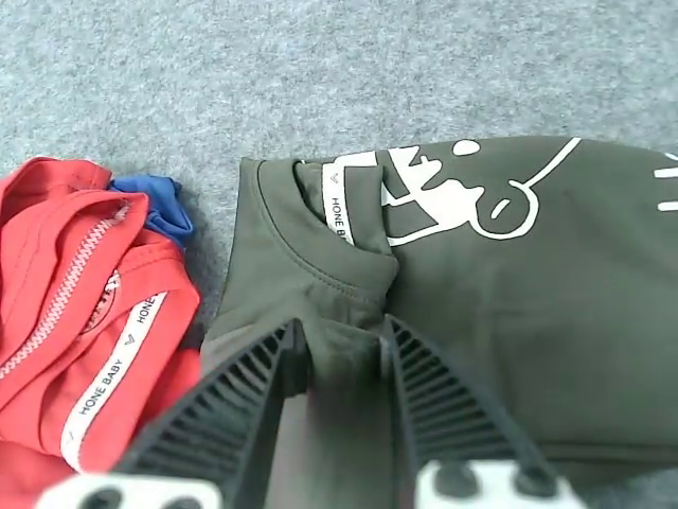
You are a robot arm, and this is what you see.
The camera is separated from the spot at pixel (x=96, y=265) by 17.1 cm.
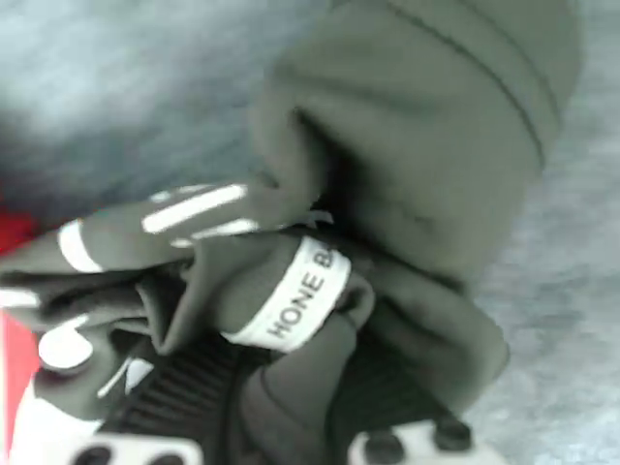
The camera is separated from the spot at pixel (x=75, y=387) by 12.5 cm.
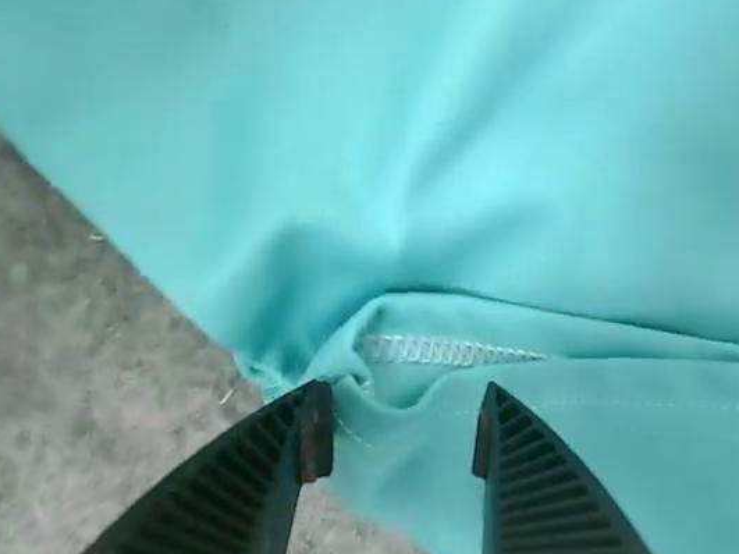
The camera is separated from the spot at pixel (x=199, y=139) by 13.1 cm.
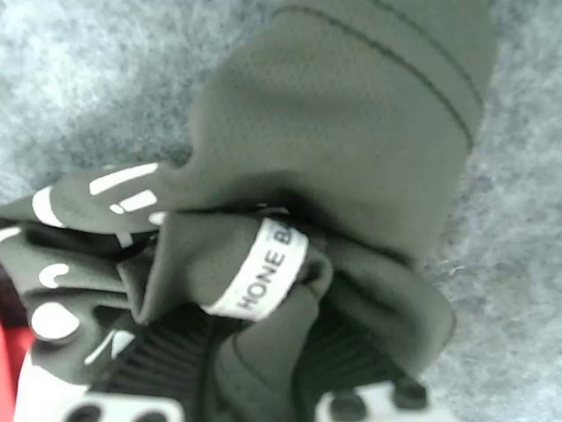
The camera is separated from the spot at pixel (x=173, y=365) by 8.7 cm.
